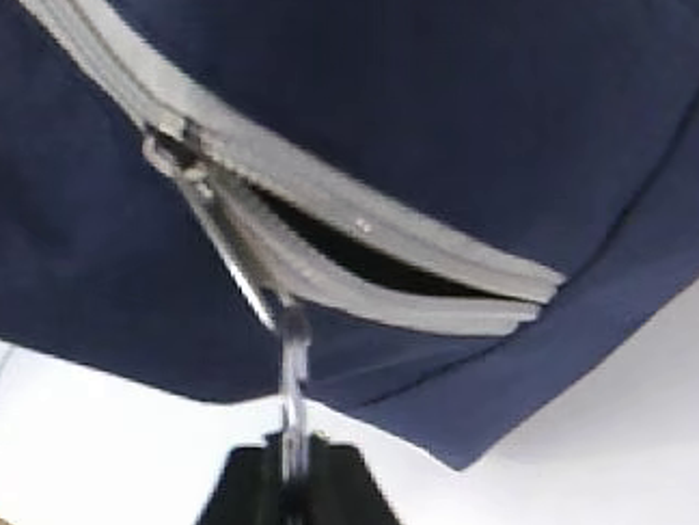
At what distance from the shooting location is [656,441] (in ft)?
0.93

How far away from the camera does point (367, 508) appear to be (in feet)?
0.32

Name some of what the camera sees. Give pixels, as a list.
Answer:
- grey zipper [415,268]

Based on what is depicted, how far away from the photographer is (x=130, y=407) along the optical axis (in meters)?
0.37

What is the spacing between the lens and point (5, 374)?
40.8 centimetres

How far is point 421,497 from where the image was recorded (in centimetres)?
31.3

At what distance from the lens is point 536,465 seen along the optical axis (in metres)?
0.30

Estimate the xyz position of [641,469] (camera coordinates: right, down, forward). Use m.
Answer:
(0.077, 0.055, 0.283)

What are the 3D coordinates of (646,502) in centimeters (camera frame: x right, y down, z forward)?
(7.8, 6.3, 28.1)

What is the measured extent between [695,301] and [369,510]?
8.14 inches

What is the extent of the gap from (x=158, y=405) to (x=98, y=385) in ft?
0.10

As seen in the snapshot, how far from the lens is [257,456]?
11.0 centimetres

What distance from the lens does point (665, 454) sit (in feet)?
0.92
